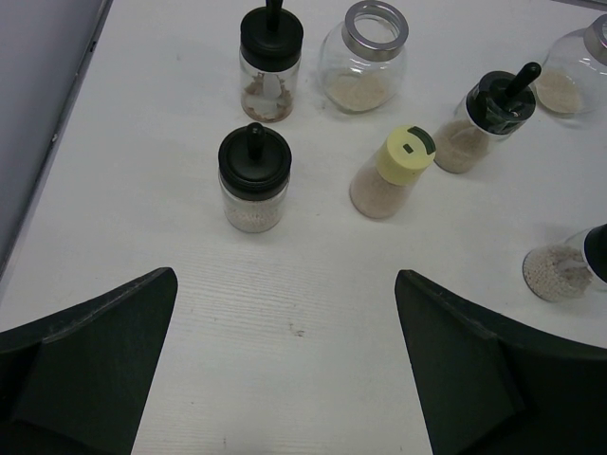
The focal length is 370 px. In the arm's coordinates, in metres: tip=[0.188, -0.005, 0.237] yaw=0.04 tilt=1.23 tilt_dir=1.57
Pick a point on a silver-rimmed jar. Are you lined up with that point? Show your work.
Silver-rimmed jar: pixel (361, 63)
Spot straight below the gripper: (263, 328)
Gap right in the image ≈ 0.089 m
Gap up in the image ≈ 0.264 m
Image right, in the arm's axes = (cos(yaw), sin(yaw)) = (cos(0.04), sin(0.04)) = (0.999, 0.040)
Image up, in the arm's axes = (-sin(yaw), cos(yaw)) = (-0.040, 0.999)
Move = gap right × image right + gap up × image up = 0.089 × (0.999, 0.040) + 0.264 × (-0.040, 0.999) = (0.078, 0.267) m
New position = tip + move = (0.188, -0.005) + (0.078, 0.267) = (0.266, 0.262) m
Length of the move = √(0.078² + 0.267²) = 0.278 m
Lined up (within 0.02 m)? 0.278 ≥ 0.02, so no
